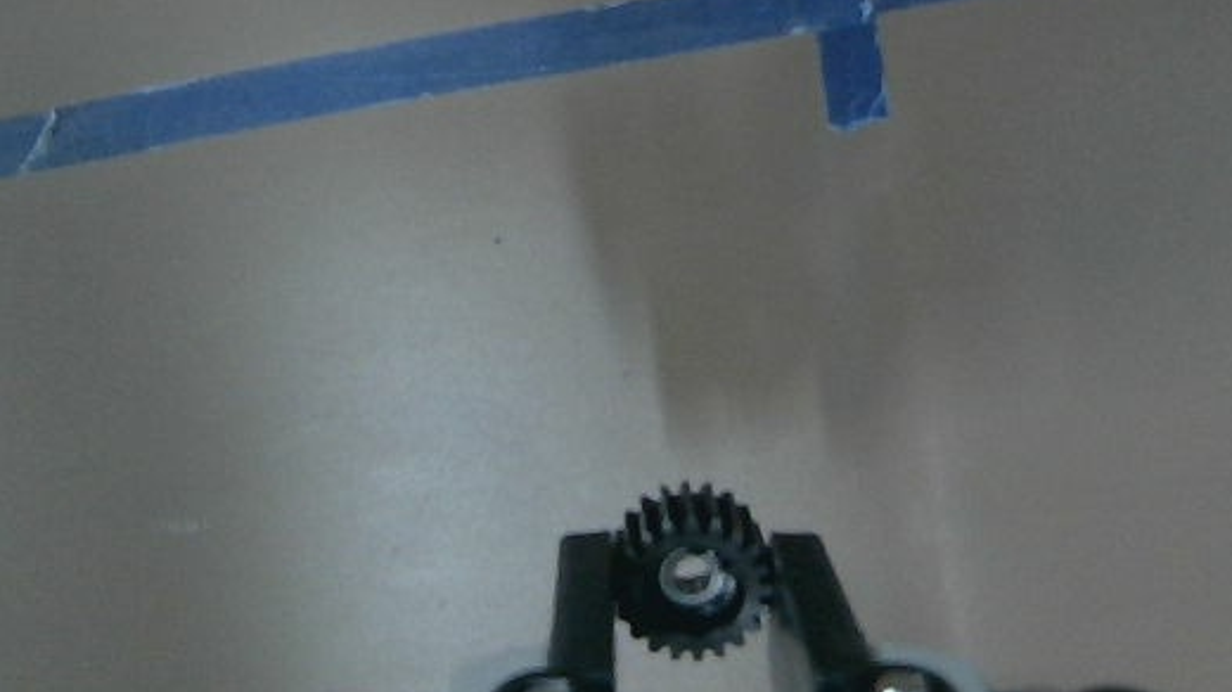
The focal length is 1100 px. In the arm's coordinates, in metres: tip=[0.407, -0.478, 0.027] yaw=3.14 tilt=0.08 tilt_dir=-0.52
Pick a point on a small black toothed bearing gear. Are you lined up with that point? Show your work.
Small black toothed bearing gear: pixel (693, 579)
Going straight down, the gripper lands at: (690, 603)
Gap right in the image: about 0.001 m
Gap up in the image: about 0.009 m
Image right, in the arm's axes = (cos(yaw), sin(yaw)) = (cos(3.14), sin(3.14)) = (-1.000, 0.002)
Image up, in the arm's axes = (-sin(yaw), cos(yaw)) = (-0.002, -1.000)
Move = gap right * image right + gap up * image up = 0.001 * (-1.000, 0.002) + 0.009 * (-0.002, -1.000) = (-0.001, -0.009) m
Target = tip + move = (0.407, -0.478) + (-0.001, -0.009) = (0.406, -0.487) m
Length of the move = sqrt((-0.001)^2 + (-0.009)^2) = 0.009 m
Lined up (within 0.02 m)? 0.009 < 0.02, so yes
